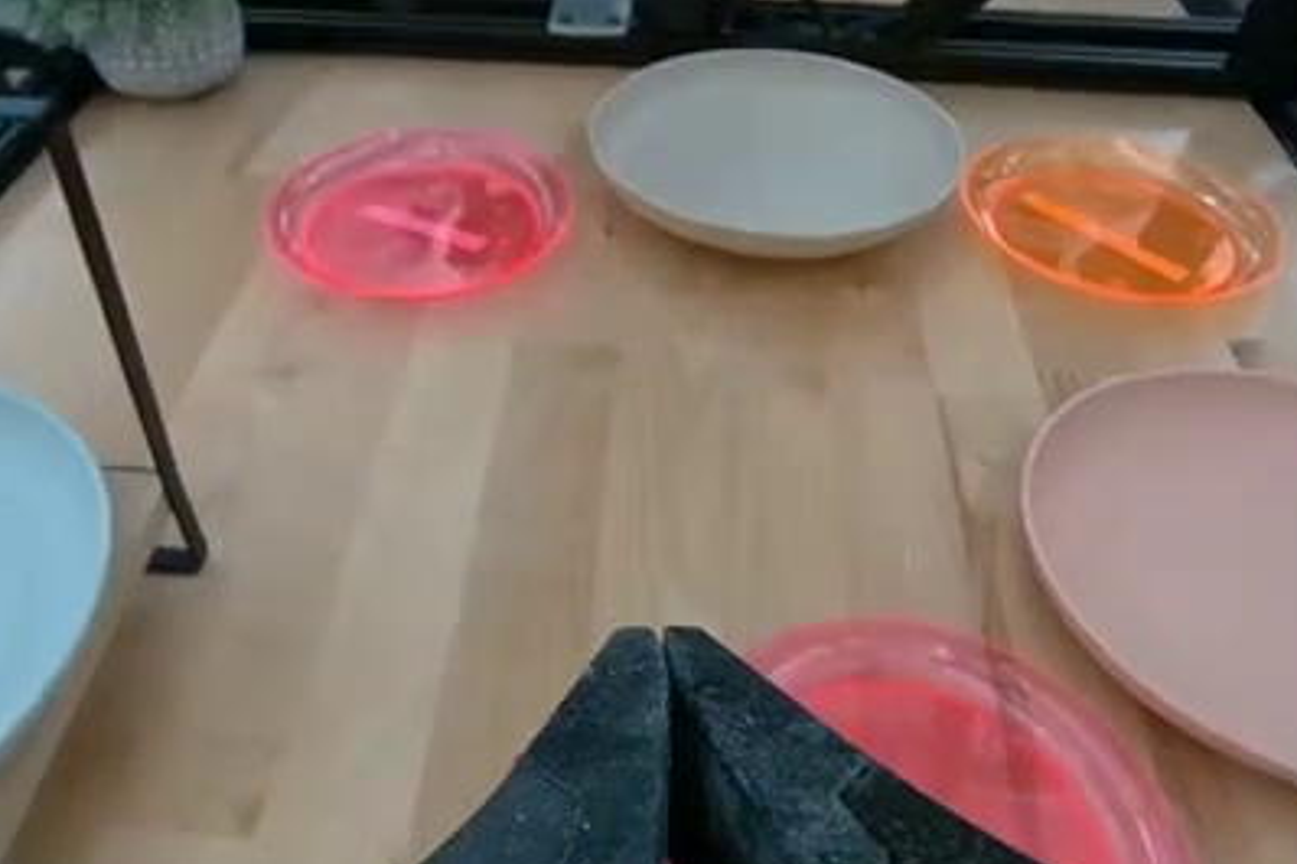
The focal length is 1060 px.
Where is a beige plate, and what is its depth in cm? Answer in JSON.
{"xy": [783, 154], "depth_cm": 58.3}
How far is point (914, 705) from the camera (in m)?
0.35
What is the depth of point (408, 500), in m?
0.41
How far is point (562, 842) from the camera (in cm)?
6.2
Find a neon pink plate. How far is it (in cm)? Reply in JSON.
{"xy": [422, 216], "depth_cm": 54.6}
